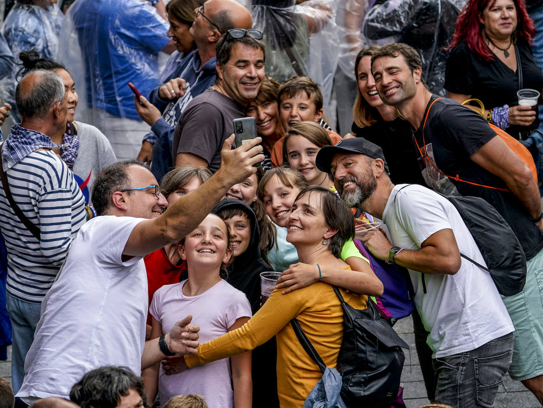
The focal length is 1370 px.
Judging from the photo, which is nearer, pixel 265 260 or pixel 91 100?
pixel 265 260

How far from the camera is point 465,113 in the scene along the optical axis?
7250mm

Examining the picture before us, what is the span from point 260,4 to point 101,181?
20.4 ft

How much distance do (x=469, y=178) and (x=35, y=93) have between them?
240 centimetres

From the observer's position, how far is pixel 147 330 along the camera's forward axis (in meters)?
6.93

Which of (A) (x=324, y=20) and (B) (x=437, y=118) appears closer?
(B) (x=437, y=118)

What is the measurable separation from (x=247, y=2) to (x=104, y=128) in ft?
5.80

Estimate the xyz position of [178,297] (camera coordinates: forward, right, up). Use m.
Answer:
(6.82, -0.46, -0.47)

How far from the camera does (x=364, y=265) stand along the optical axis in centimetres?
654

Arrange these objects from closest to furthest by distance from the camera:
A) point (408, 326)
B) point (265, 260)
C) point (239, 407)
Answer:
point (239, 407), point (265, 260), point (408, 326)

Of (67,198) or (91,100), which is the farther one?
(91,100)

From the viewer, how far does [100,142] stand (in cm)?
984

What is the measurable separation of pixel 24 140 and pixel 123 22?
15.9 ft

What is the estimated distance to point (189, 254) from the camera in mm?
6777

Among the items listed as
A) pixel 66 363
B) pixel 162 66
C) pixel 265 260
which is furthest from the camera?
pixel 162 66

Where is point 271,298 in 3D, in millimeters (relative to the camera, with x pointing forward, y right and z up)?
(6215, 2, -426)

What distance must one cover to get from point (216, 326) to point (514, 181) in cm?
183

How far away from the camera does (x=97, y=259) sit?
5.63 m

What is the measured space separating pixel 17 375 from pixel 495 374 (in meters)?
2.92

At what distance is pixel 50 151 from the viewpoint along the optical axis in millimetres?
7507

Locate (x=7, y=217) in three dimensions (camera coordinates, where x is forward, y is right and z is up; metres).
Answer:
(7.57, -1.46, -0.07)

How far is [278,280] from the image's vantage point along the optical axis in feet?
20.2

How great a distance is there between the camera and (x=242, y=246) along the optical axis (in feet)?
24.2
